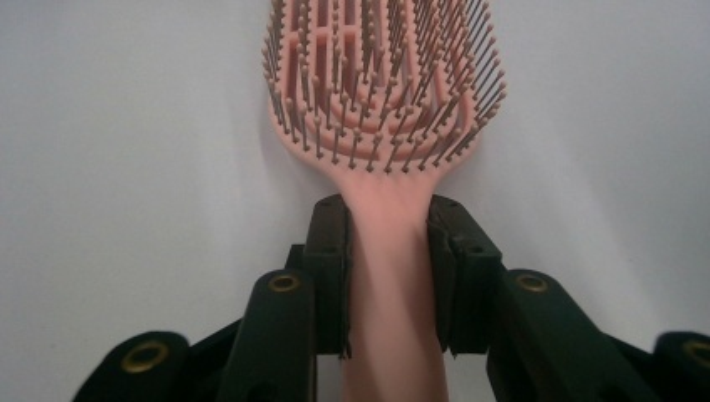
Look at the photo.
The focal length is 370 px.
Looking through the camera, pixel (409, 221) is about 3.4 in away.
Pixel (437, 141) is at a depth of 3.6 in.
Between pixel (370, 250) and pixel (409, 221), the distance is 0.5 in.
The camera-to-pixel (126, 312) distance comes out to 4.0 in.
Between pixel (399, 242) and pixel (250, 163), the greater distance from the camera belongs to pixel (250, 163).
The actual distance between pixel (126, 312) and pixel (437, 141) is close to 3.8 in.
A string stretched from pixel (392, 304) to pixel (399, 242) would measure 0.6 in.
